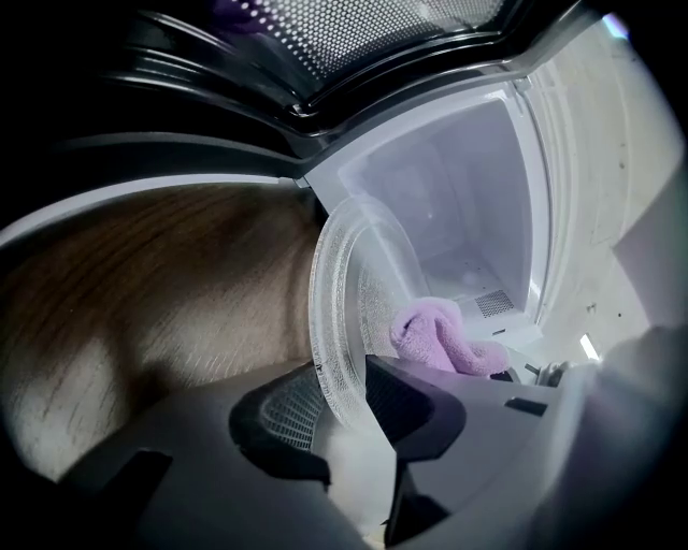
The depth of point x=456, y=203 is 12.9 inches.
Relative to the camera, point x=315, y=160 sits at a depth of 4.5 inches.
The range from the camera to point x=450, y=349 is 3.8 inches.
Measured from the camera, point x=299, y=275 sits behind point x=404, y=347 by 1.2 inches.
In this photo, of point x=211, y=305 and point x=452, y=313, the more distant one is point x=452, y=313.
